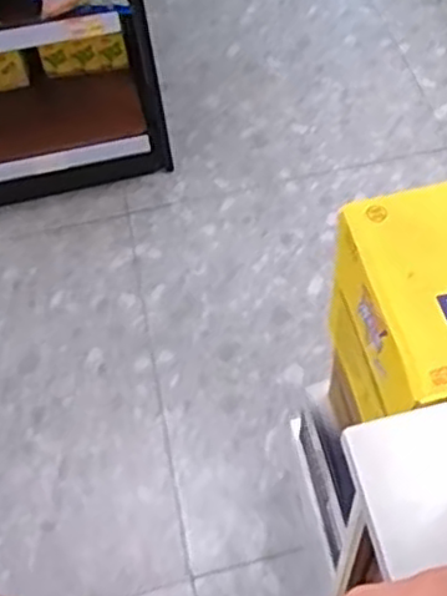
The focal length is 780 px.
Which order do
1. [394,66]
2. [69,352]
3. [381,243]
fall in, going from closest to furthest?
[381,243] → [69,352] → [394,66]

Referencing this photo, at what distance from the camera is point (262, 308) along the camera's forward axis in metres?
1.655

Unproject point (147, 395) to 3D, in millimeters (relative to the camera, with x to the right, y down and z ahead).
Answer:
(-145, 186, 1564)

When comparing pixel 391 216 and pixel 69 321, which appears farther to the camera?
pixel 69 321

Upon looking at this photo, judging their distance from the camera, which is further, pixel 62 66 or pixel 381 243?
pixel 62 66

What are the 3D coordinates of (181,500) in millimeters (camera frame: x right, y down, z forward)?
(-72, 356, 1457)

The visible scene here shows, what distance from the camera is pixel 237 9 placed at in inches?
85.20

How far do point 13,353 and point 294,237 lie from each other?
64.2 cm

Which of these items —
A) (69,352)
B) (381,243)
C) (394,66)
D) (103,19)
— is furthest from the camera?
(394,66)

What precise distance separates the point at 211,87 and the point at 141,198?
445 millimetres

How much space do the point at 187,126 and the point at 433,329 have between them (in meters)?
1.425

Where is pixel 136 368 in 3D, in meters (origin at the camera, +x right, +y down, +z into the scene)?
(-0.172, 0.136, 1.602)

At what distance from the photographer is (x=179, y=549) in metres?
1.446

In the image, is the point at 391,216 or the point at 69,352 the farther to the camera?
the point at 69,352

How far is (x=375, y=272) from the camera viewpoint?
0.690m

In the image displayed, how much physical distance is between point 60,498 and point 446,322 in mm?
1016

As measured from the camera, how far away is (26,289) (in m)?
1.755

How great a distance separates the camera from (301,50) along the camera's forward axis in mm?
2055

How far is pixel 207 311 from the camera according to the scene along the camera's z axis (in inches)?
64.44

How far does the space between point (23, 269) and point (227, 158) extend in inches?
21.14

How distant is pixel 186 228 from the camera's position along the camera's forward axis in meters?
1.763

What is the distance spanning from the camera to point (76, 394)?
1.613 metres

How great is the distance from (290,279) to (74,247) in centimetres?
50.0
